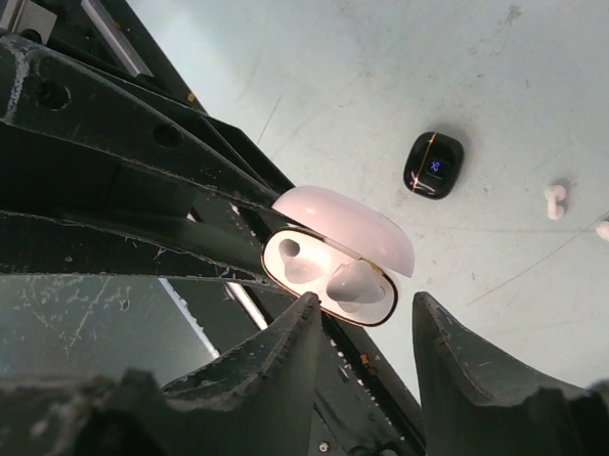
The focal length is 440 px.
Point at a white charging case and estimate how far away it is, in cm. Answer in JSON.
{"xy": [332, 258], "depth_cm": 15.8}
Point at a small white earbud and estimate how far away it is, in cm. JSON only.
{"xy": [554, 193], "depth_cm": 34.5}
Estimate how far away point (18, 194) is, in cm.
13.2
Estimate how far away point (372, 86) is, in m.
0.387
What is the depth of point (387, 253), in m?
0.143
